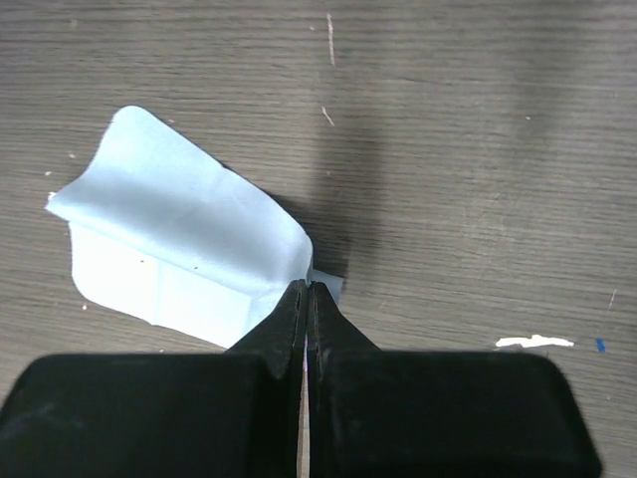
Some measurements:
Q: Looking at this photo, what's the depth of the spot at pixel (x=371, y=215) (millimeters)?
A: 163 mm.
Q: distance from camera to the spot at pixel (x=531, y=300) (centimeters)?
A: 16.3 cm.
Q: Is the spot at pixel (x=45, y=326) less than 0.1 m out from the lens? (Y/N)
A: N.
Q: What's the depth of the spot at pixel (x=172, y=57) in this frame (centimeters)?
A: 15.4 cm.
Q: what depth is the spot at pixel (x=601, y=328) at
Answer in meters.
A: 0.161 m.
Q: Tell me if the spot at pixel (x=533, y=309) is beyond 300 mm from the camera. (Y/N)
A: N.
